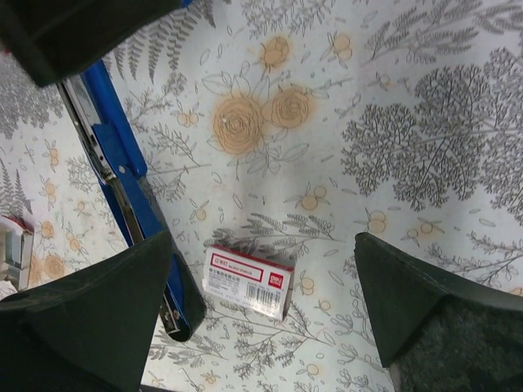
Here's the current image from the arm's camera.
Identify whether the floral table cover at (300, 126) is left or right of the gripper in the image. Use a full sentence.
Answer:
To center on the floral table cover at (300, 126), the arm must translate right.
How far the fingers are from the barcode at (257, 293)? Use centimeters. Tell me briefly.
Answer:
Distance from the fingertips to the barcode at (257, 293): 9 centimeters.
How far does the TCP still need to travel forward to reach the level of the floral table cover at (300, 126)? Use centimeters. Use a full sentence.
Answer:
The forward distance from the fingertips along the gripper's pointing direction to the floral table cover at (300, 126) is 10 centimeters.
